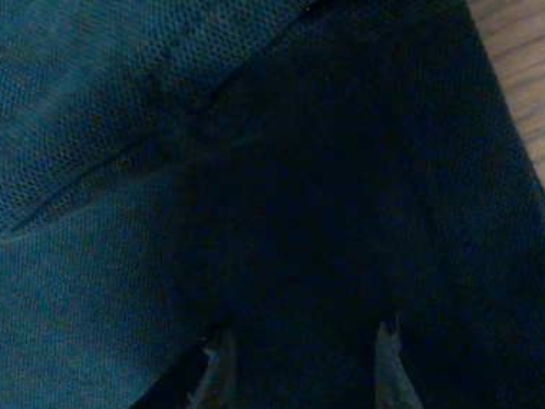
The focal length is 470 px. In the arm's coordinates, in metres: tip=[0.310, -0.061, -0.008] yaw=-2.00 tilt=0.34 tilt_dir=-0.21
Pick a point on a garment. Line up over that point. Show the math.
Garment: pixel (185, 137)
Where the gripper would land: (307, 351)
Offset right in the image ≈ -0.025 m
Offset up in the image ≈ 0.045 m
Image right, in the arm's axes = (cos(yaw), sin(yaw)) = (cos(-2.00), sin(-2.00)) = (-0.416, -0.909)
Image up, in the arm's axes = (-sin(yaw), cos(yaw)) = (0.909, -0.416)
Move = offset right · image right + offset up · image up = -0.025 · (-0.416, -0.909) + 0.045 · (0.909, -0.416) = (0.051, 0.004) m
Goal = tip + move = (0.310, -0.061) + (0.051, 0.004) = (0.361, -0.057) m
Distance to move = √(0.051² + 0.004²) = 0.051 m
Lined up already (within 0.02 m)? 0.051 ≥ 0.02, so no
